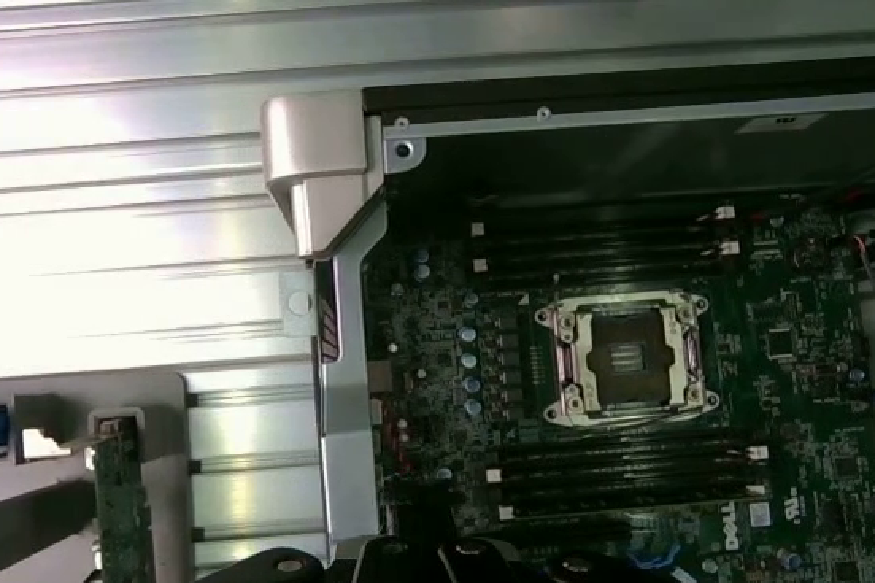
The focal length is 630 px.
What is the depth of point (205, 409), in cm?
37.6
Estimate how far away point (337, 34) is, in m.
0.397
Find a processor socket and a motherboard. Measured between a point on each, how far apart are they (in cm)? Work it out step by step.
Processor socket: pixel (626, 347), depth ~ 35.9 cm
Motherboard: pixel (643, 393), depth ~ 35.6 cm
Difference across the image ~ 2.8 cm
Depth difference = 35.9 - 35.6 = 0.3 cm
Straight-line distance = sqrt(difference across the image**2 + depth difference**2) = sqrt(2.8**2 + 0.3**2) = 2.8 cm
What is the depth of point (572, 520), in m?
0.351
